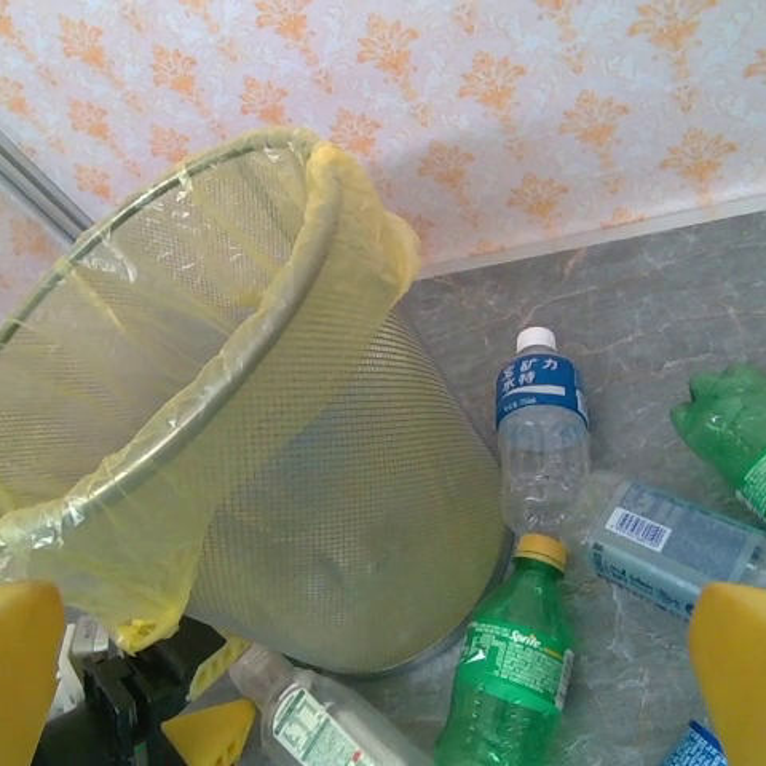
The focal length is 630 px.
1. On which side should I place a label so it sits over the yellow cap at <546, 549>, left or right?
Right.
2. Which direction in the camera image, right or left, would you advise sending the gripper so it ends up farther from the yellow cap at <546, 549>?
Left.
